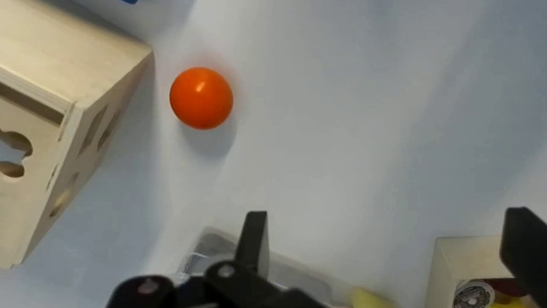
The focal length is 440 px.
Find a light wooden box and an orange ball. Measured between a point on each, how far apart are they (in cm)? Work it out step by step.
Light wooden box: at (31, 71), depth ≈ 25.3 cm
Orange ball: at (200, 91), depth ≈ 35.7 cm
Difference across the image ≈ 7.3 cm
Depth difference = 35.7 - 25.3 = 10.4 cm
Total distance = √(difference across the image² + depth difference²) = √(7.3² + 10.4²) = 12.7 cm
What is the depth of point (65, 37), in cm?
30.7
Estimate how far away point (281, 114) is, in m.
0.413
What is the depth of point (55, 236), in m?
0.486
